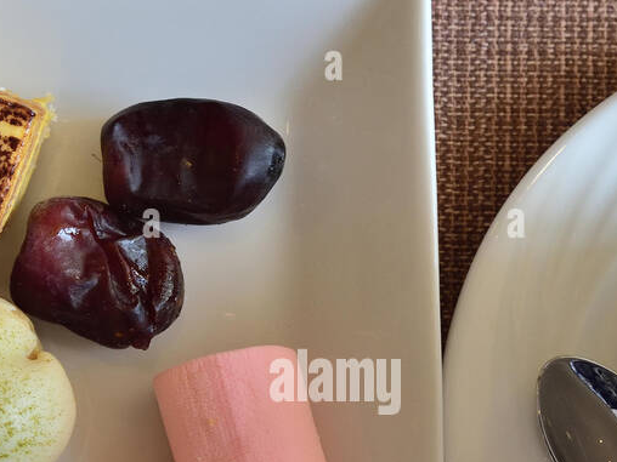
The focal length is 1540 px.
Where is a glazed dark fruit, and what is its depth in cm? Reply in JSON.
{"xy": [191, 160], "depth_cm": 32.7}
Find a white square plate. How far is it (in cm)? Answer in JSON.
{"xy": [235, 296], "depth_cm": 34.0}
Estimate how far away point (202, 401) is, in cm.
32.5
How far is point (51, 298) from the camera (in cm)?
32.8
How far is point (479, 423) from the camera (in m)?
0.325
